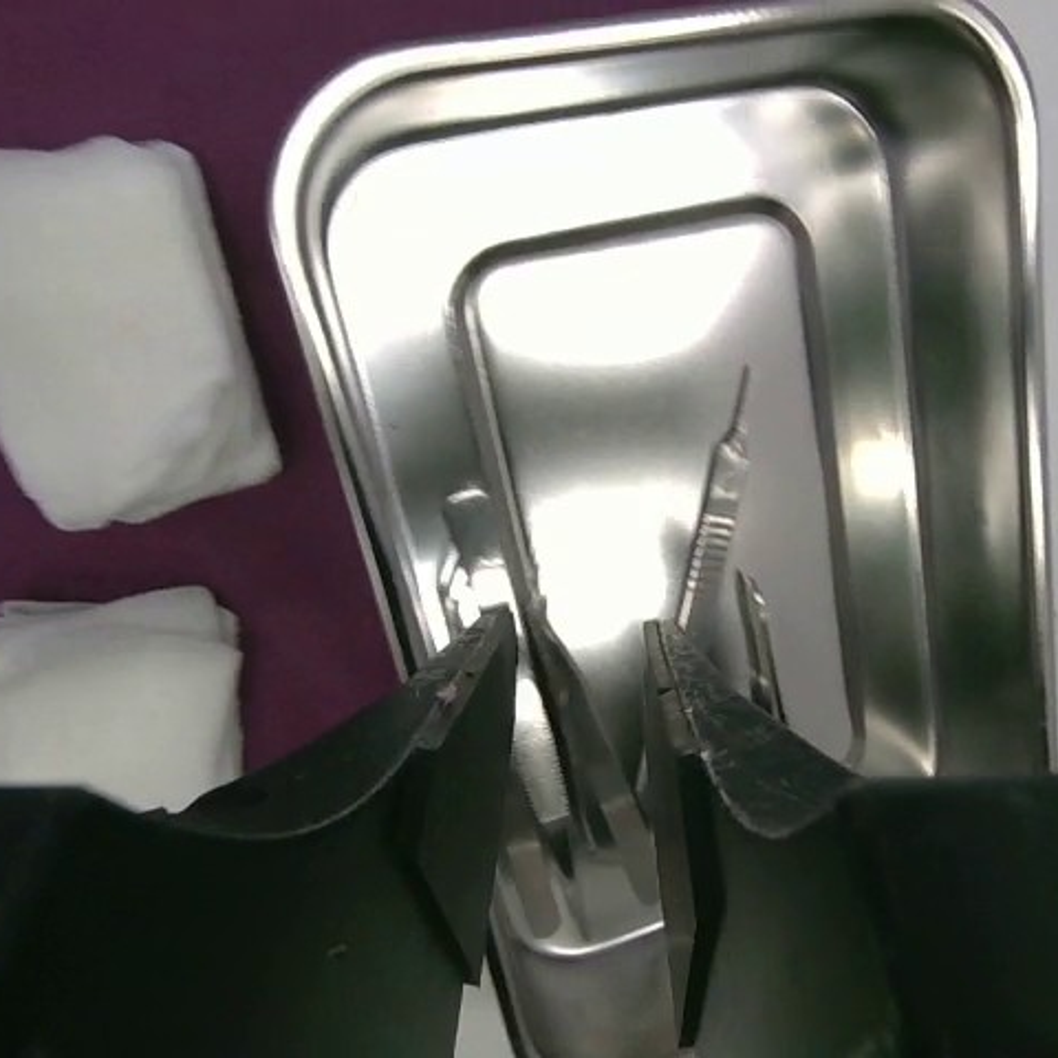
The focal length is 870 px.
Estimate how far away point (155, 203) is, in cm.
16.9
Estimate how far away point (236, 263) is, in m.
0.18
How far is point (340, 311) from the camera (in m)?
0.19
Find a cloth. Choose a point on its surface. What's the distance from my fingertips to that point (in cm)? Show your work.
Where the fingertips would meet: pixel (576, 635), depth ≈ 14.9 cm
Cloth: pixel (71, 270), depth ≈ 16.3 cm
Ahead = object depth - fingertip depth = 16.3 - 14.9 = 1.4 cm
Right of the fingertips ≈ -9.7 cm
Down from the fingertips ≈ -6.8 cm
Distance = √(ahead² + right² + down²) = √(1.4² + (-9.7)² + (-6.8)²) = 11.9 cm
